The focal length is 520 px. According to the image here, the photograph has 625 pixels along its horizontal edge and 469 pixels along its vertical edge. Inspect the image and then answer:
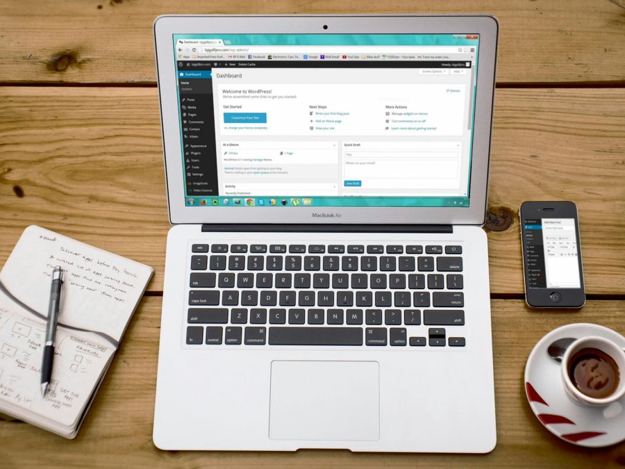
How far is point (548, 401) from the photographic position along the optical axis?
0.68 metres

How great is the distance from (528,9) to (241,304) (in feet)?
2.21

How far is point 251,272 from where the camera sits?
29.3 inches

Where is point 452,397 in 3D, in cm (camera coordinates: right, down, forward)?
(19, 22, 69)

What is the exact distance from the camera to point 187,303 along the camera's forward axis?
730mm

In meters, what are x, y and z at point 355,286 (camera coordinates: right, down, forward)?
(0.06, 0.07, 0.74)

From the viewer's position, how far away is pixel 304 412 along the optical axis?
686 mm

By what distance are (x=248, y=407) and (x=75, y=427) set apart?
9.1 inches

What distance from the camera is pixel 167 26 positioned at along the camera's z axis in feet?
2.26

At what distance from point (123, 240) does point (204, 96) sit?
0.26m

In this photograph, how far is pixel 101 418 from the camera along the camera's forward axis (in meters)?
0.71

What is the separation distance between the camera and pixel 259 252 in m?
0.75

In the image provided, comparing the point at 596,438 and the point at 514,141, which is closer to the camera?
the point at 596,438

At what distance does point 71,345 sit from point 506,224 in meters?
0.66

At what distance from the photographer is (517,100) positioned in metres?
0.84

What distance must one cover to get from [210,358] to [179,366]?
1.7 inches

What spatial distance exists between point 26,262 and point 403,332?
22.0 inches

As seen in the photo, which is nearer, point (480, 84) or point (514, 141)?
point (480, 84)

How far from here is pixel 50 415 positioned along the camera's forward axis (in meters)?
0.67

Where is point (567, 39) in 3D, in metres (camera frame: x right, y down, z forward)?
(0.42, -0.32, 0.85)

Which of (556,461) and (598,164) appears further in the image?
(598,164)
